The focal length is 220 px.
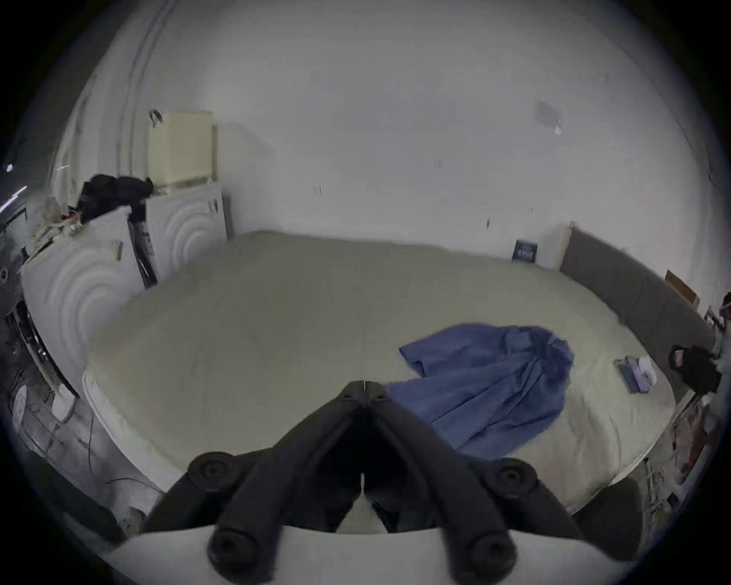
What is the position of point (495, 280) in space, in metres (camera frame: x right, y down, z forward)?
(0.533, -0.054, 0.791)

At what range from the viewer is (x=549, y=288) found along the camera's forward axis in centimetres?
76.7

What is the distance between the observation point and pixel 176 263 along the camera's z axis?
757 mm

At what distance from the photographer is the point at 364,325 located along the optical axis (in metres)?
0.49

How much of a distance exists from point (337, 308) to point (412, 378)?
0.26 m

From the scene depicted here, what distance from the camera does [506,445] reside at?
9.32 inches

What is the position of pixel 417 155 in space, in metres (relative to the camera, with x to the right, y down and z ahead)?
(0.261, -0.698, 0.935)

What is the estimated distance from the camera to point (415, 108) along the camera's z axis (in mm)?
808

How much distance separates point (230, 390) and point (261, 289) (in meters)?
0.35

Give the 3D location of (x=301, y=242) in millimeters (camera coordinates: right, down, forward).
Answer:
(-317, -255, 1020)

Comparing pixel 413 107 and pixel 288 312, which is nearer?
pixel 288 312

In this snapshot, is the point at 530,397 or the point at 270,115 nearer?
the point at 530,397

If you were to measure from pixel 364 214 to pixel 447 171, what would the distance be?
50.2cm

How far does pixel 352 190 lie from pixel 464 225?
2.086 feet

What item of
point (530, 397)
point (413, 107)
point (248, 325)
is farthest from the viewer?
point (413, 107)

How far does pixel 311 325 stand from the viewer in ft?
1.55

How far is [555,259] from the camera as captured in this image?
3.443ft

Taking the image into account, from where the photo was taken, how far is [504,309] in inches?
23.22

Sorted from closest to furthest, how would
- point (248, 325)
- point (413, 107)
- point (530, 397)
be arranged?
point (530, 397)
point (248, 325)
point (413, 107)

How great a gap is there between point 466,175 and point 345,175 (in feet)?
2.10

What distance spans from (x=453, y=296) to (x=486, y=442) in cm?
46.1

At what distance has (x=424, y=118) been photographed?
0.83m

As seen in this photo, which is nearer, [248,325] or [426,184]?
[248,325]
